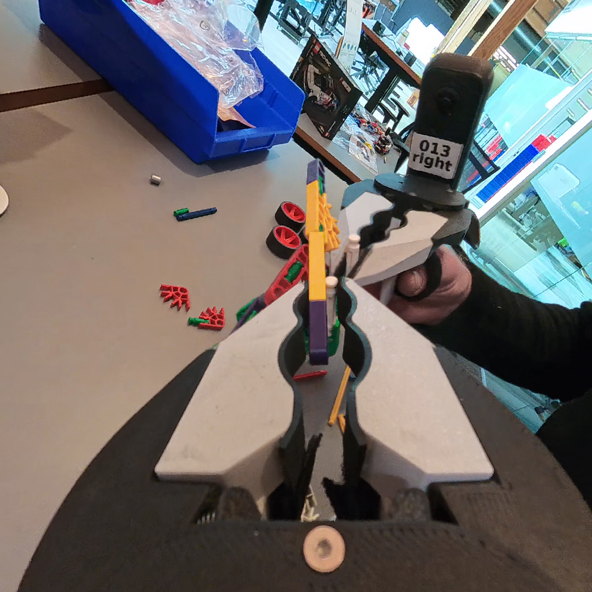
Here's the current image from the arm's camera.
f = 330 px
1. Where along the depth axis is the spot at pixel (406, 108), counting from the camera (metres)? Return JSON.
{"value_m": 3.496}
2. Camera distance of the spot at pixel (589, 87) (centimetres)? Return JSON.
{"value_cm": 375.8}
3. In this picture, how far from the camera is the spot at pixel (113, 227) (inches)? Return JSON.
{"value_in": 13.4}
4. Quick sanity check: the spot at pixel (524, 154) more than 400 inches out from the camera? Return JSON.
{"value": false}
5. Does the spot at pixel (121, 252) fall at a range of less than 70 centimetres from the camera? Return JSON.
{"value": true}
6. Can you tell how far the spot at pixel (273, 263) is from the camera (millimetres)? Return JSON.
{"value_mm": 427}
